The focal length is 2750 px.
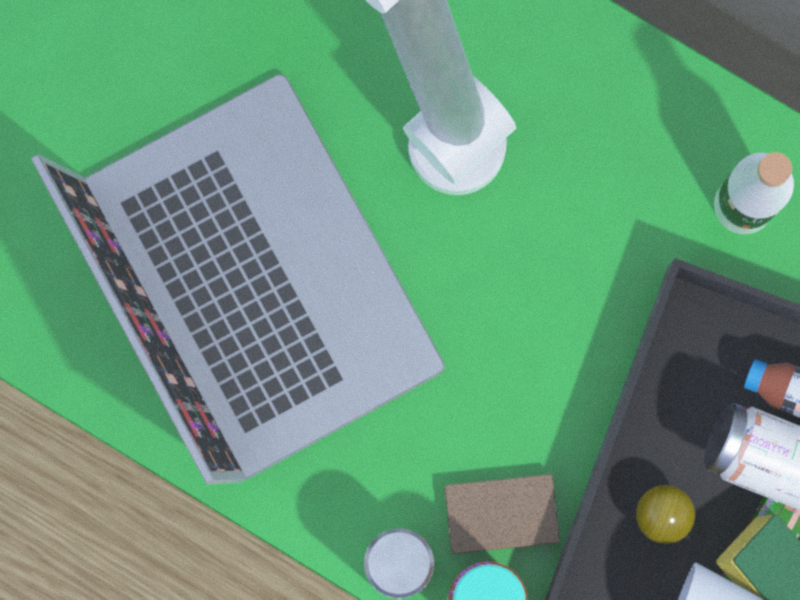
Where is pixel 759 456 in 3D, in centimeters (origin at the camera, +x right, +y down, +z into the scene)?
(34.1, 14.9, 260.8)

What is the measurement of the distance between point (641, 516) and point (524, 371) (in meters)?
0.195

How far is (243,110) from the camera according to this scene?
275.9 cm

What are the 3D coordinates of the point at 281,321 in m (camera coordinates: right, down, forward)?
(-0.118, 0.021, 2.735)

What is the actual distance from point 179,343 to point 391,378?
0.214 metres

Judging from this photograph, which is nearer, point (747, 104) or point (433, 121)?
point (433, 121)

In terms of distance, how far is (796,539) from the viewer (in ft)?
8.723

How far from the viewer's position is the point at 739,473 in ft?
8.586

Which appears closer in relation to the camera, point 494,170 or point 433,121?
point 433,121

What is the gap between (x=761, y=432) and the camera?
8.569 ft

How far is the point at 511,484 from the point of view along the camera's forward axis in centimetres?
270.6

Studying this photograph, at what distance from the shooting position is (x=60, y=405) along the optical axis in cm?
273.8

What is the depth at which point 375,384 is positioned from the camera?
2729 millimetres

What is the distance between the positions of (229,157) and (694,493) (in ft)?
1.878

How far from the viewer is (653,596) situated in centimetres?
271.6

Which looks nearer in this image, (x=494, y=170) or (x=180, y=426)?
(x=180, y=426)

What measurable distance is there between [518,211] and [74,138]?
453 millimetres
